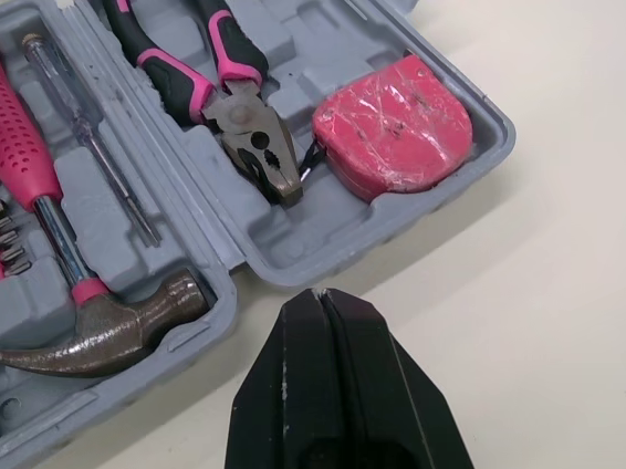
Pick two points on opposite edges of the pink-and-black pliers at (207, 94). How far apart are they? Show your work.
True size: about 4.7 cm
Opposite edges: (175, 119), (263, 54)
Apparent size = sqrt((263 - 175)^2 + (119 - 54)^2) = 109 px
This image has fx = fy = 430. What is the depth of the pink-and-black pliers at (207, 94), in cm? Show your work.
Depth = focal length * true size / apparent size = 430 * 4.7 / 109 = 18.5 cm
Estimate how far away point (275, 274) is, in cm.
14.8
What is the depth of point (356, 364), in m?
0.066
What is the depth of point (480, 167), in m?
0.161
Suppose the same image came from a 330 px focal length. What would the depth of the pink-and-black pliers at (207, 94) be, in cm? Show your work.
Depth = focal length * true size / apparent size = 330 * 4.7 / 109 = 14.2 cm
